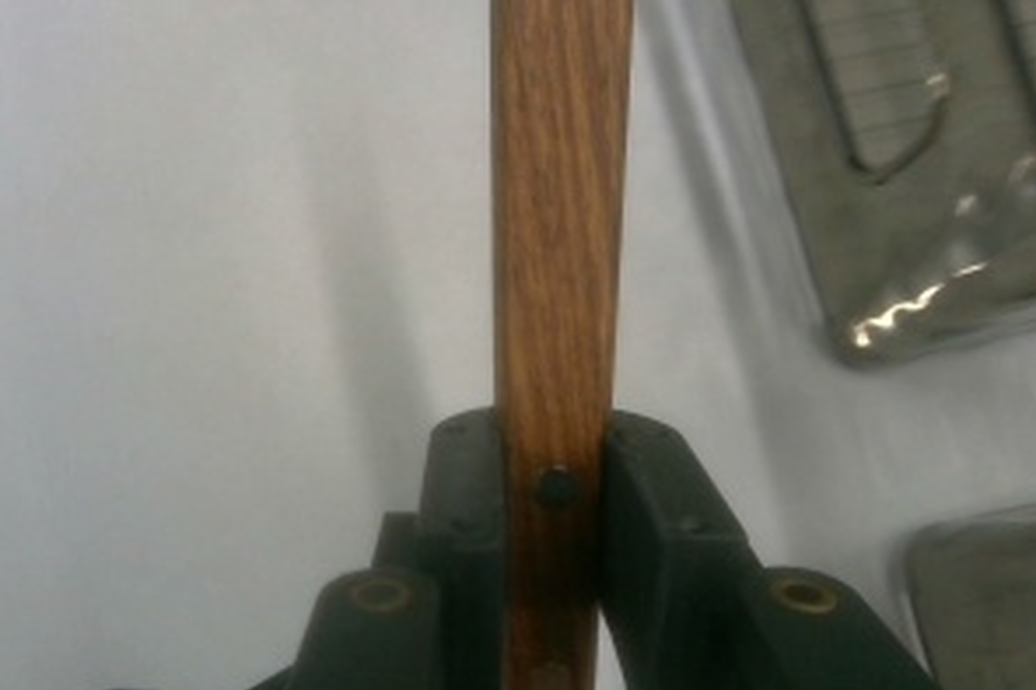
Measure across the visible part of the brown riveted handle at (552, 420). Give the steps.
Actual span ≈ 1.2 cm
Endpoints: (498, 420), (607, 420)
Apparent span = 607 - 498 = 109 px
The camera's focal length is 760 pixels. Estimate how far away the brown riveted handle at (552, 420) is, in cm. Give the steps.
Distance = focal length × actual span / apparent span = 760 × 1.2 / 109 = 8.4 cm
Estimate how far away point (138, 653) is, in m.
0.168
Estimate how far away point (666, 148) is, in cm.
19.3
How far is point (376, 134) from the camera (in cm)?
19.0
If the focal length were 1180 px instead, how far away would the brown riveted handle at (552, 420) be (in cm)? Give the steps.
Distance = focal length × actual span / apparent span = 1180 × 1.2 / 109 = 13.0 cm
